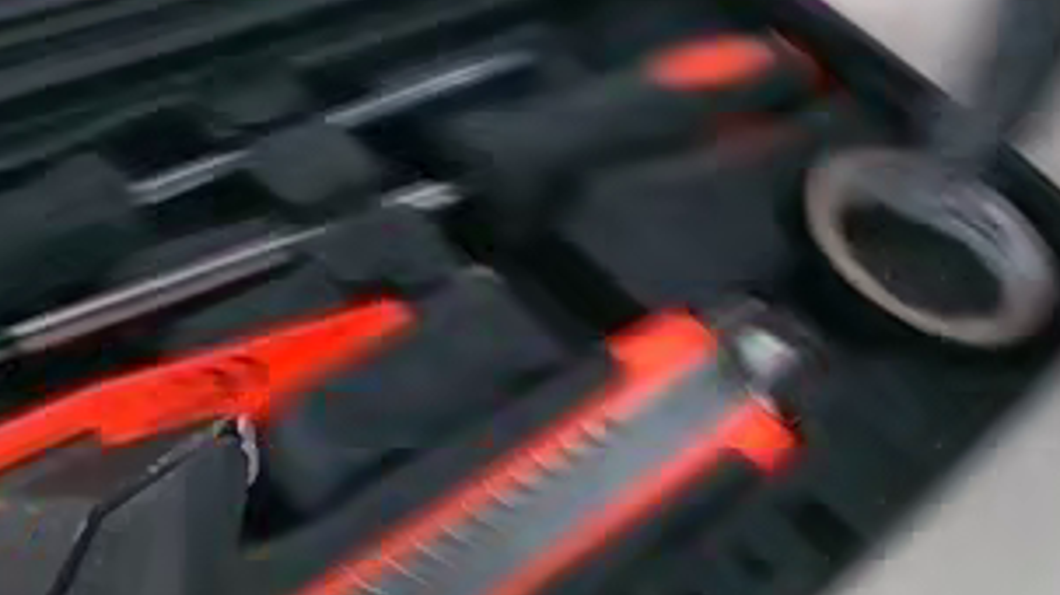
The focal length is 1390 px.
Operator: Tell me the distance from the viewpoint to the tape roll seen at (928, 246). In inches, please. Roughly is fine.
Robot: 10 inches
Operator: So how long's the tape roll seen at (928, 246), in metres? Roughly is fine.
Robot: 0.05 metres
